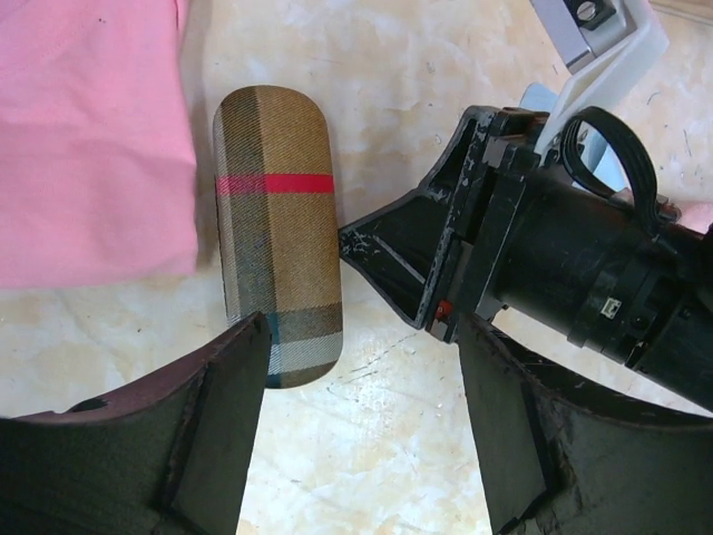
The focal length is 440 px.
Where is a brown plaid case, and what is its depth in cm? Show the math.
Position in the image: (273, 158)
Endpoints: (268, 86), (289, 385)
Span in the image = sqrt((289 - 268)**2 + (385 - 86)**2) = 300 px
Actual span ~ 15.5 cm
Depth = focal length * actual span / span in the image = 440 * 15.5 / 300 = 22.7 cm
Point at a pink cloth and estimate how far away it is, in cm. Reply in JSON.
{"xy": [97, 156], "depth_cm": 20.6}
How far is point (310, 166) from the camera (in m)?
0.225
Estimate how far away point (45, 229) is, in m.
0.192
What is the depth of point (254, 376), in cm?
12.9
